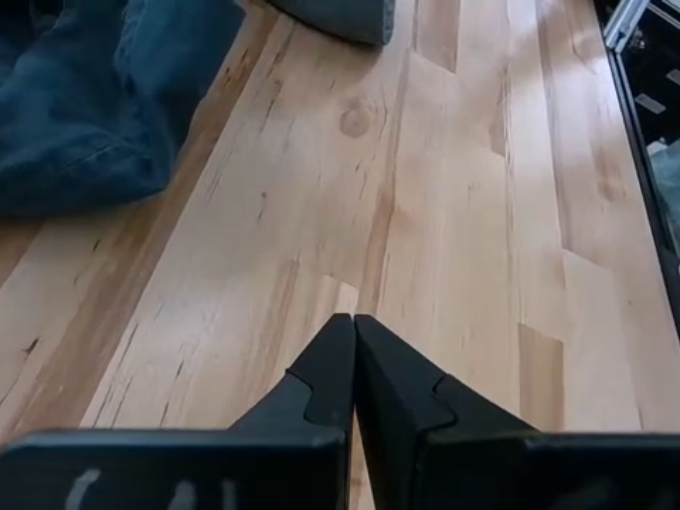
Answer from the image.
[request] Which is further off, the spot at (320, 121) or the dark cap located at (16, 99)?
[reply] spot at (320, 121)
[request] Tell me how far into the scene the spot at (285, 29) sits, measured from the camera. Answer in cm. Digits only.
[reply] 29.7
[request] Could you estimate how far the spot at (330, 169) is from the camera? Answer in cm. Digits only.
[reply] 25.3
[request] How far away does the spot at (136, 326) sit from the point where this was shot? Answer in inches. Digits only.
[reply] 6.7
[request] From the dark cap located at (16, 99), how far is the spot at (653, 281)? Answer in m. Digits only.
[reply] 0.388
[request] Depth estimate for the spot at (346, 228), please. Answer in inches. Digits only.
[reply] 9.4
